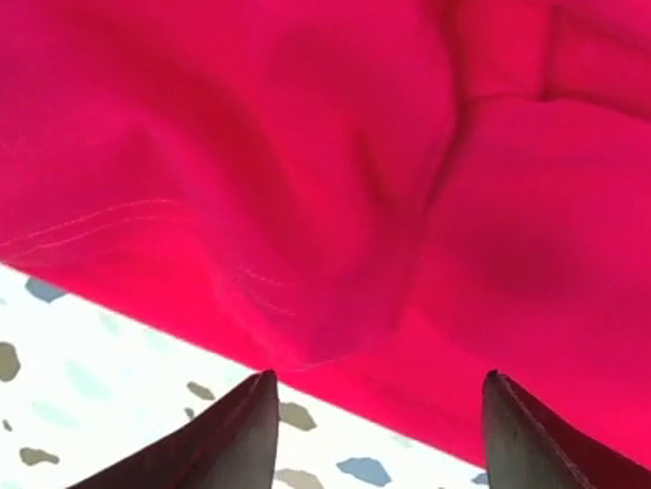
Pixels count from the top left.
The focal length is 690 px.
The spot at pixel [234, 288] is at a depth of 17.0 centimetres.
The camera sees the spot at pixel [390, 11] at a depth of 13.5 centimetres.
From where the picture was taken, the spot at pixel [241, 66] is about 16.0 centimetres away.
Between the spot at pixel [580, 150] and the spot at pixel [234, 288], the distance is 8.7 centimetres.
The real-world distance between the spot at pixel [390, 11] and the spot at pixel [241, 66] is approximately 4.0 centimetres.
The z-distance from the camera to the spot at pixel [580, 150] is 14.7 centimetres.
